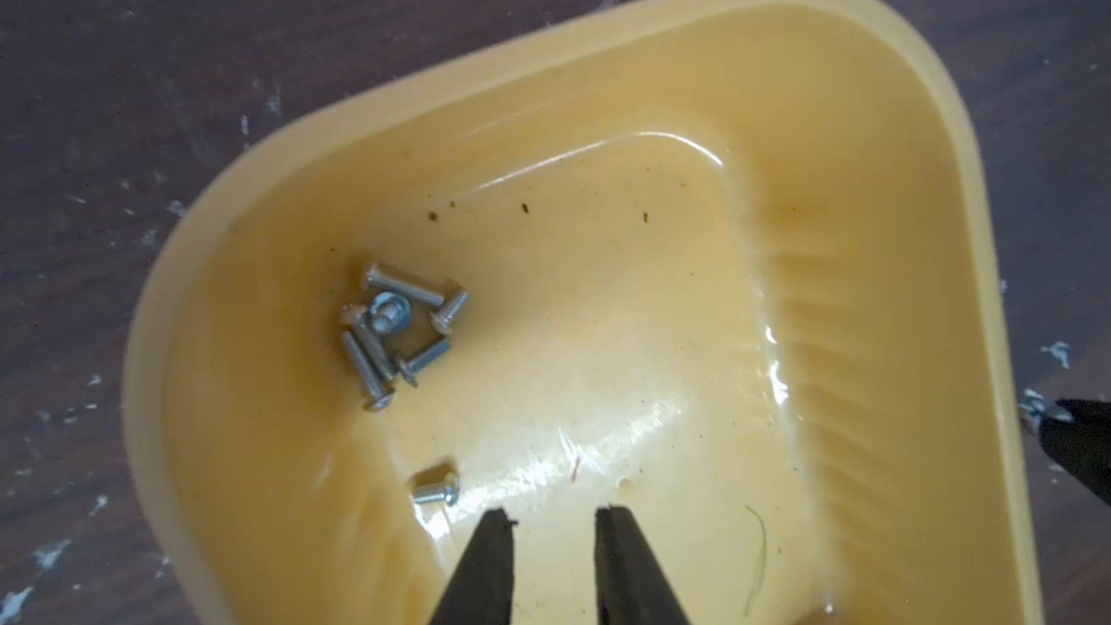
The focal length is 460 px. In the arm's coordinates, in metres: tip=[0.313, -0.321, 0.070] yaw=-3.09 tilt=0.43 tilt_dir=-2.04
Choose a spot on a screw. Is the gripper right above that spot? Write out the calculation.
Screw: at (375, 388)
Spot straight below the gripper: (510, 420)
Offset right in the image: about -0.039 m
Offset up in the image: about 0.015 m
Image right, in the arm's axes = (cos(yaw), sin(yaw)) = (cos(-3.09), sin(-3.09)) = (-0.999, -0.052)
Image up, in the arm's axes = (-sin(yaw), cos(yaw)) = (0.052, -0.999)
Move = offset right * image right + offset up * image up = -0.039 * (-0.999, -0.052) + 0.015 * (0.052, -0.999) = (0.040, -0.013) m
Target = tip + move = (0.313, -0.321) + (0.040, -0.013) = (0.353, -0.334) m
Length of the move = sqrt(0.040^2 + (-0.013)^2) = 0.042 m
Lined up (within 0.02 m)? 0.042 >= 0.02, so no
